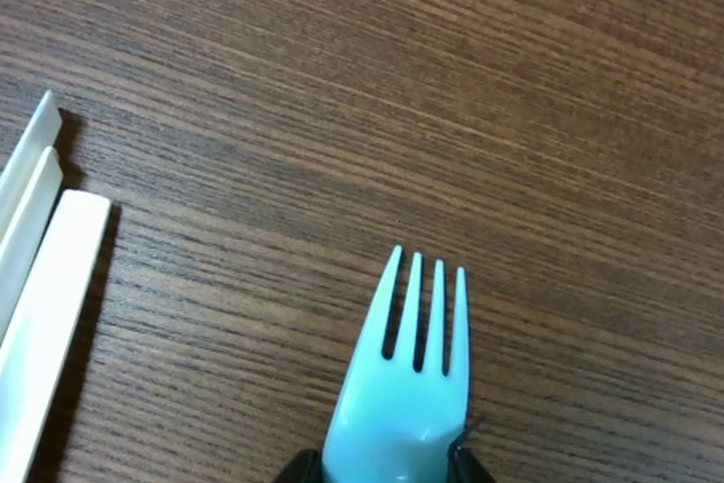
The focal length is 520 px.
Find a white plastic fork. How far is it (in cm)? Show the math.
Position in the image: (400, 409)
Edge pixels: (338, 404), (453, 439)
Size in the image = √((453 - 338)² + (439 - 404)²) = 120 px
Physical size ≈ 2.4 cm
Depth = focal length · physical size / size in the image = 520 · 2.4 / 120 = 10.4 cm
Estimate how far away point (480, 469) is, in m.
0.083
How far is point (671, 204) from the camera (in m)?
0.119
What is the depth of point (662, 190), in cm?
11.9
